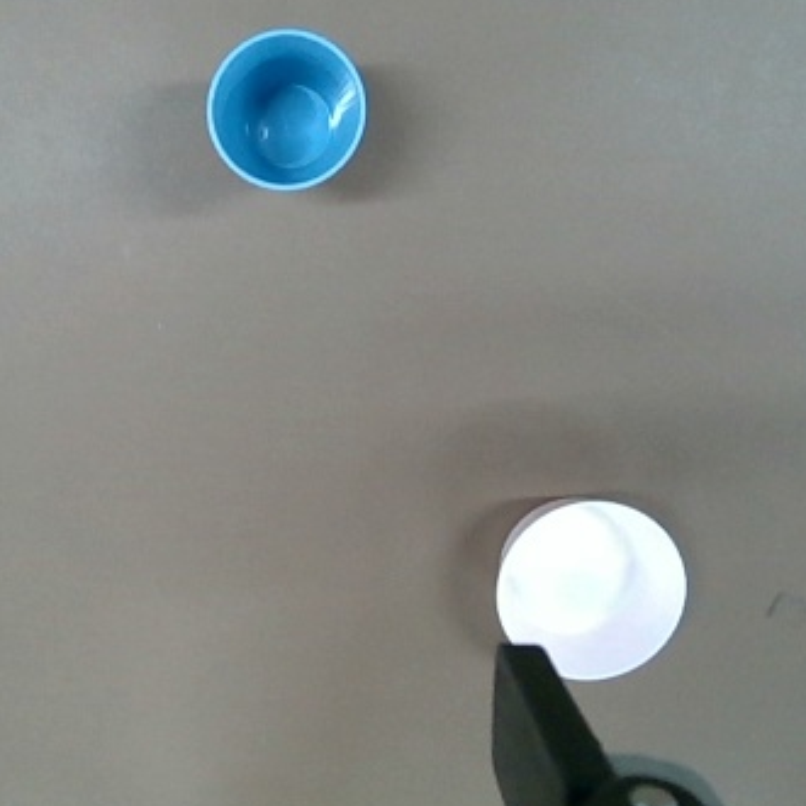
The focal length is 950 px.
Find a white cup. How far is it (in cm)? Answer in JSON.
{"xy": [590, 592], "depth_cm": 63.2}
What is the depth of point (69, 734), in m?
0.660
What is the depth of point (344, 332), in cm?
61.4
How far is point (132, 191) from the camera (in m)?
0.604
